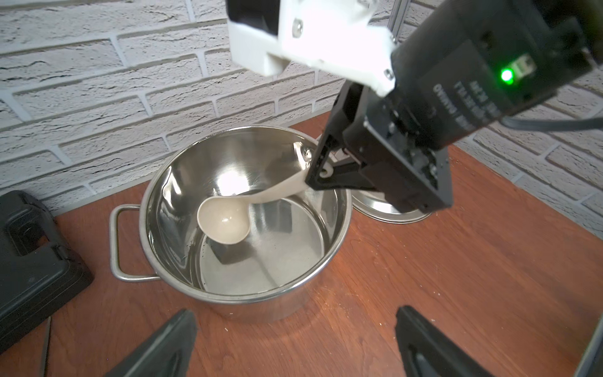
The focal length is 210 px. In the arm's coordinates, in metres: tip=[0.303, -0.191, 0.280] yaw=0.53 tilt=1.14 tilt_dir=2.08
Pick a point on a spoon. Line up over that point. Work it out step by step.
Spoon: pixel (223, 212)
Going straight down, the gripper lands at: (286, 356)
Error right in the image ≈ -0.104 m
Error up in the image ≈ 0.159 m
Image right, in the arm's axes = (cos(yaw), sin(yaw)) = (cos(0.53), sin(0.53)) = (0.863, 0.506)
Image up, in the arm's axes = (-sin(yaw), cos(yaw)) = (-0.506, 0.863)
Move = error right · image right + error up · image up = -0.104 · (0.863, 0.506) + 0.159 · (-0.506, 0.863) = (-0.170, 0.085) m
Target = tip + move = (0.303, -0.191) + (-0.170, 0.085) = (0.133, -0.106) m
Distance to move = √((-0.170)² + 0.085²) = 0.190 m
Lined up before moving (within 0.02 m)? 0.190 ≥ 0.02, so no
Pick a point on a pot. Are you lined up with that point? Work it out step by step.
Pot: pixel (254, 279)
Going straight down, the gripper lands at: (286, 356)
Error right in the image ≈ -0.060 m
Error up in the image ≈ 0.100 m
Image right, in the arm's axes = (cos(yaw), sin(yaw)) = (cos(0.53), sin(0.53)) = (0.863, 0.506)
Image up, in the arm's axes = (-sin(yaw), cos(yaw)) = (-0.506, 0.863)
Move = error right · image right + error up · image up = -0.060 · (0.863, 0.506) + 0.100 · (-0.506, 0.863) = (-0.102, 0.056) m
Target = tip + move = (0.303, -0.191) + (-0.102, 0.056) = (0.201, -0.135) m
Distance to move = √((-0.102)² + 0.056²) = 0.116 m
Lined up (within 0.02 m)? 0.116 ≥ 0.02, so no
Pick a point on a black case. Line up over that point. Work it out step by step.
Black case: pixel (61, 274)
Going straight down, the gripper lands at: (286, 356)
Error right in the image ≈ -0.337 m
Error up in the image ≈ 0.089 m
Image right, in the arm's axes = (cos(yaw), sin(yaw)) = (cos(0.53), sin(0.53)) = (0.863, 0.506)
Image up, in the arm's axes = (-sin(yaw), cos(yaw)) = (-0.506, 0.863)
Move = error right · image right + error up · image up = -0.337 · (0.863, 0.506) + 0.089 · (-0.506, 0.863) = (-0.336, -0.094) m
Target = tip + move = (0.303, -0.191) + (-0.336, -0.094) = (-0.033, -0.285) m
Distance to move = √((-0.336)² + (-0.094)²) = 0.349 m
Lined up before moving (within 0.02 m)? 0.349 ≥ 0.02, so no
